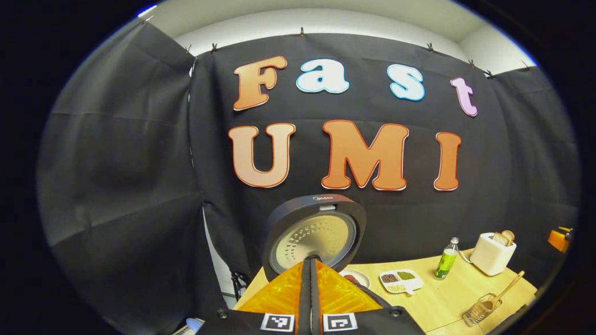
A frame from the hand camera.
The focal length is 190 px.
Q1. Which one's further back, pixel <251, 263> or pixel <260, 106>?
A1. pixel <251, 263>

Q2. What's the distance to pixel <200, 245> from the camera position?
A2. 77.8 cm

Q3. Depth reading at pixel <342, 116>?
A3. 71.7 cm

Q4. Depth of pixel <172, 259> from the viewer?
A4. 55.6 cm

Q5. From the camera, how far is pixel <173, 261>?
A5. 55.5 cm

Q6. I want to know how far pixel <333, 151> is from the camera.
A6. 72.0 cm

